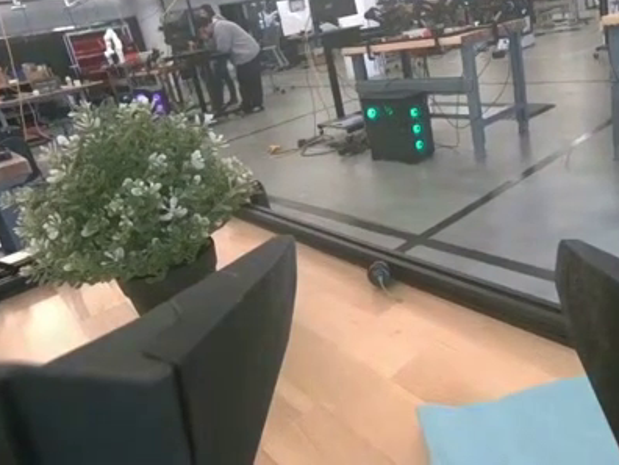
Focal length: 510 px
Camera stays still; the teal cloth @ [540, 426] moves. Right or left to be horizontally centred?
left
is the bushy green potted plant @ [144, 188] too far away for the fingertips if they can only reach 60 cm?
nope
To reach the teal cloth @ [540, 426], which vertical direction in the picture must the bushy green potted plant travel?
down
